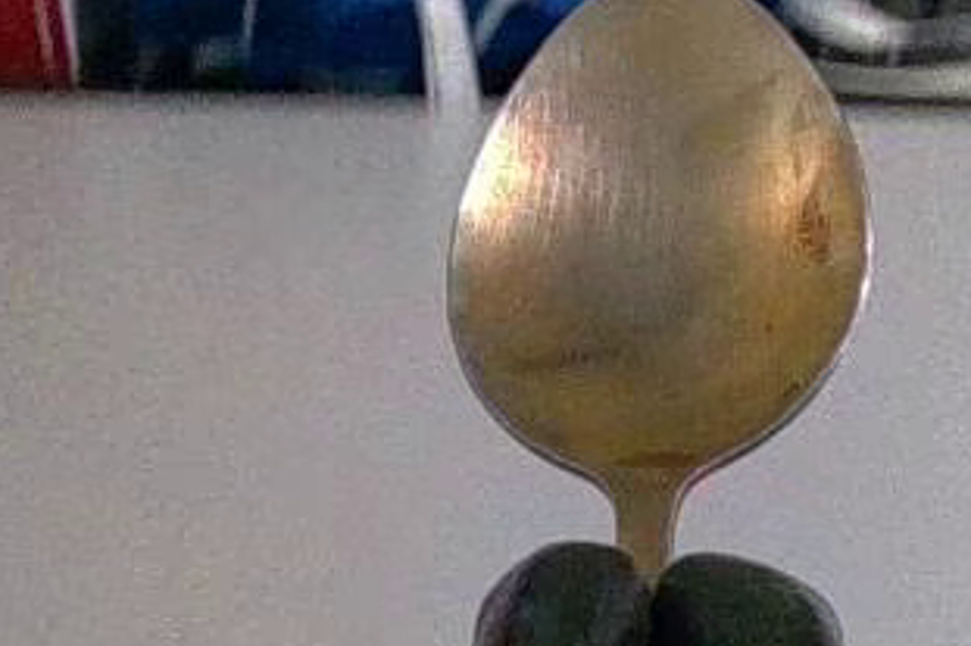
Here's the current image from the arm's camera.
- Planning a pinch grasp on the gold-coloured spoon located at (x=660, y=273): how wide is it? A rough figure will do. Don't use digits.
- forty-six millimetres
